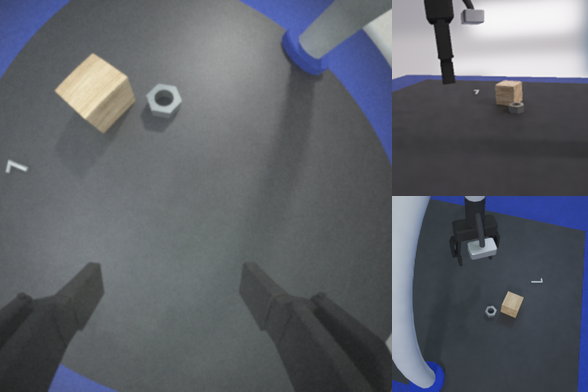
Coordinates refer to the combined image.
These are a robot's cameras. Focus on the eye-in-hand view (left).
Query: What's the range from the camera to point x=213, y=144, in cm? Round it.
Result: Estimated at 20 centimeters.
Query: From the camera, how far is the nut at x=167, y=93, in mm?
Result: Its depth is about 180 millimeters.
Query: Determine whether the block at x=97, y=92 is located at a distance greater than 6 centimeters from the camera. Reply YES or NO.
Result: YES
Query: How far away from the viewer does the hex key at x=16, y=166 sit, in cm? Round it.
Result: Approximately 16 centimeters.
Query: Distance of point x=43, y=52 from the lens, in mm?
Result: Roughly 151 millimeters from the viewpoint.
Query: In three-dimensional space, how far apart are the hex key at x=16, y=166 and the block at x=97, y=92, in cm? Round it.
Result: Estimated: 15 centimeters.
